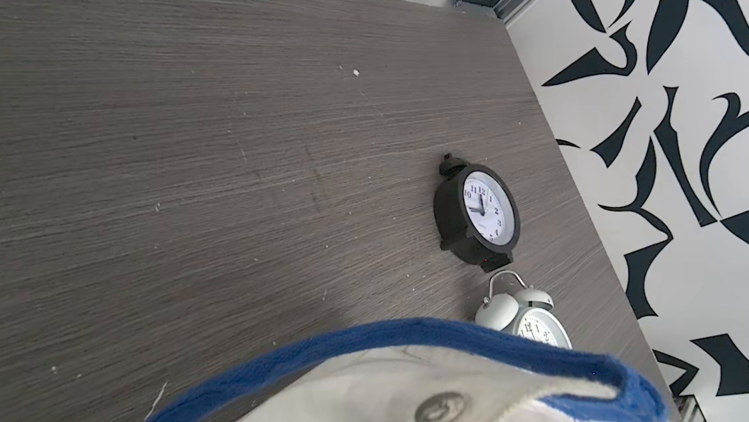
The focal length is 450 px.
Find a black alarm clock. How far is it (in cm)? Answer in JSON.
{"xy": [475, 210], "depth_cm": 48.8}
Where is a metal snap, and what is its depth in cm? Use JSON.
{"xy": [443, 408], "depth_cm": 11.0}
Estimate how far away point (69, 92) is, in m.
0.309
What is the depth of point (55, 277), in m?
0.269
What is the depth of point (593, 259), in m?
0.718
